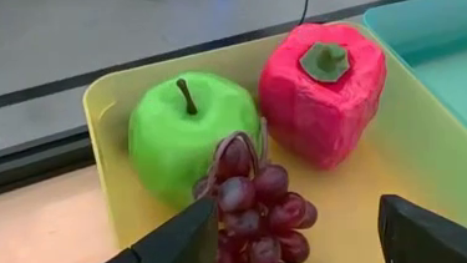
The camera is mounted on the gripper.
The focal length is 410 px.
(1) In a left-right mirrored copy of this photo, which side shows the red pepper seen at <323, 77>, left or right?
Solution: left
(2) Which way should the wrist shift in the image, right or left, to go from hovering above the green apple seen at <196, 109> to hovering above the red pepper seen at <323, 77>?
Solution: right
